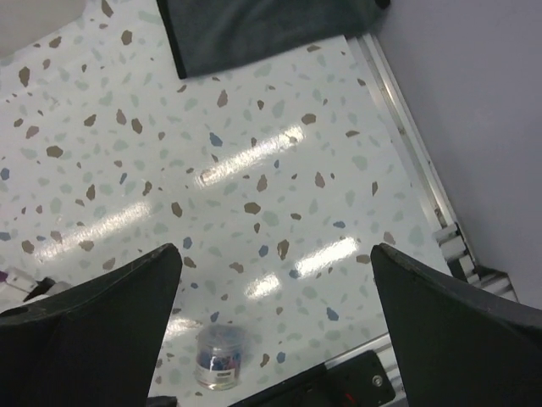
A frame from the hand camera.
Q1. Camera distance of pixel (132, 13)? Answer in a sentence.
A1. Pixel (132, 13) has a depth from the camera of 0.421 meters.

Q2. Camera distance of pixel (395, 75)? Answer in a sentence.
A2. Pixel (395, 75) has a depth from the camera of 0.466 meters.

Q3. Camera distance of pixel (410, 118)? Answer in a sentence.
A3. Pixel (410, 118) has a depth from the camera of 0.469 meters.

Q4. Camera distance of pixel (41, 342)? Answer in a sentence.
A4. Pixel (41, 342) has a depth from the camera of 0.063 meters.

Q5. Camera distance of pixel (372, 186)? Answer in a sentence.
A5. Pixel (372, 186) has a depth from the camera of 0.437 meters.

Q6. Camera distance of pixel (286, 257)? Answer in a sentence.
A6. Pixel (286, 257) has a depth from the camera of 0.439 meters.

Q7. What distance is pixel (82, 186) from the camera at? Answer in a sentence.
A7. The estimated depth of pixel (82, 186) from the camera is 0.431 meters.

